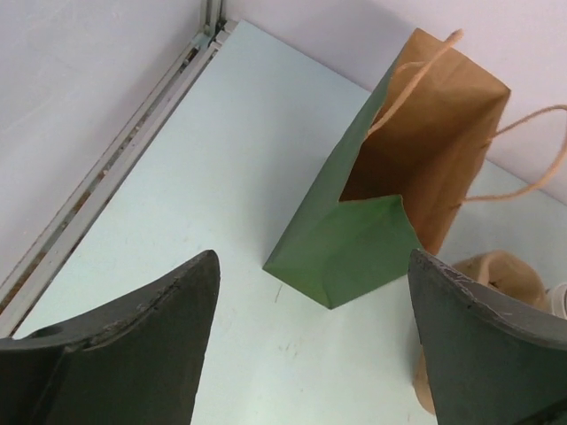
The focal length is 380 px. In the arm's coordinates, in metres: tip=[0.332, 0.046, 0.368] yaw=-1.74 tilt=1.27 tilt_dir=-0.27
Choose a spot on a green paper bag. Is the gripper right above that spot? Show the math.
Green paper bag: pixel (379, 207)
Where the gripper would land: (229, 330)
Offset right in the picture ≈ 0.085 m
Offset up in the picture ≈ 0.073 m
Picture right, in the arm's axes = (cos(yaw), sin(yaw)) = (cos(-1.74), sin(-1.74)) = (-0.168, -0.986)
Picture up, in the arm's axes = (-sin(yaw), cos(yaw)) = (0.986, -0.168)
Move = offset right × picture right + offset up × picture up = 0.085 × (-0.168, -0.986) + 0.073 × (0.986, -0.168) = (0.058, -0.096) m
Target = tip + move = (0.332, 0.046) + (0.058, -0.096) = (0.390, -0.050) m
Length of the move = √(0.058² + (-0.096)²) = 0.112 m
Lined up (within 0.02 m)? 0.112 ≥ 0.02, so no
